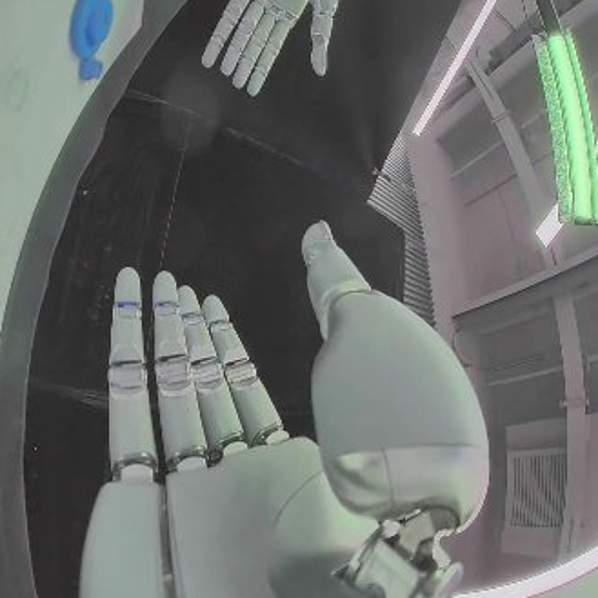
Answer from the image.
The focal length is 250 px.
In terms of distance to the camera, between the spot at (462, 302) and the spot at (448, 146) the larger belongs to the spot at (448, 146).
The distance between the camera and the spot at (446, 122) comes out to two hundred thirty-five centimetres.
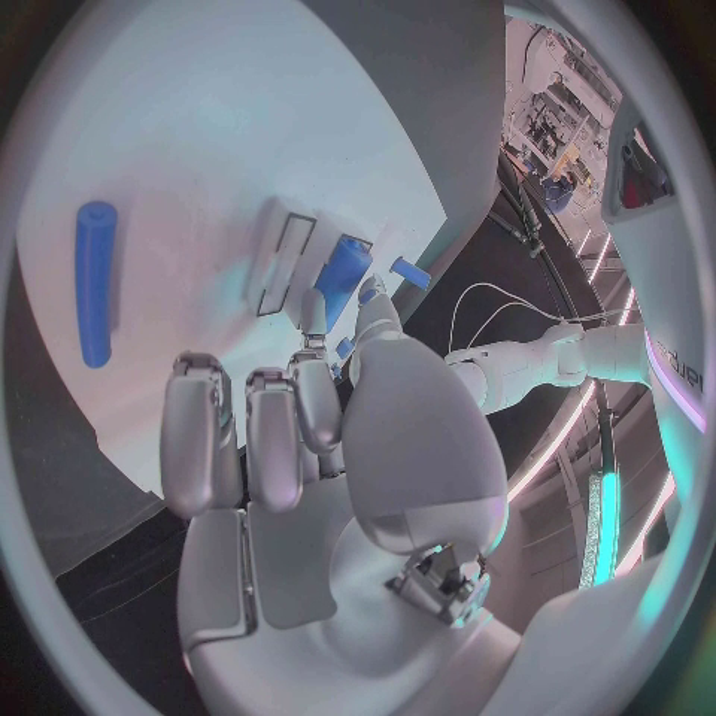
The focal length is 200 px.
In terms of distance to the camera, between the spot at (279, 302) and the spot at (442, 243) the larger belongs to the spot at (442, 243).
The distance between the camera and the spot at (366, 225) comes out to fifteen centimetres.
